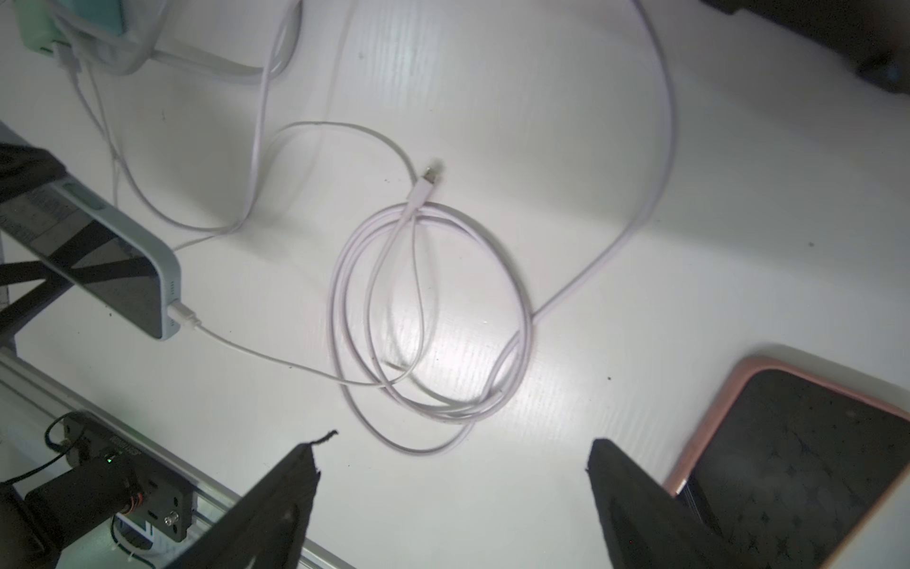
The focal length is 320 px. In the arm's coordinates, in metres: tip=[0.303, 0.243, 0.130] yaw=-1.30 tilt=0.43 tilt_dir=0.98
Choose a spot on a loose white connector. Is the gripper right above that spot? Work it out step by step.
Loose white connector: at (429, 177)
Going straight down, the gripper lands at: (505, 338)
Error right in the image ≈ -0.051 m
Error up in the image ≈ 0.097 m
Image right, in the arm's axes = (cos(yaw), sin(yaw)) = (cos(-1.30), sin(-1.30)) = (0.267, -0.964)
Image up, in the arm's axes = (-sin(yaw), cos(yaw)) = (0.964, 0.267)
Move = error right * image right + error up * image up = -0.051 * (0.267, -0.964) + 0.097 * (0.964, 0.267) = (0.080, 0.075) m
Target = tip + move = (0.303, 0.243) + (0.080, 0.075) = (0.383, 0.318) m
Distance to move = sqrt(0.080^2 + 0.075^2) = 0.110 m
Lined up (within 0.02 m)? 0.110 >= 0.02, so no
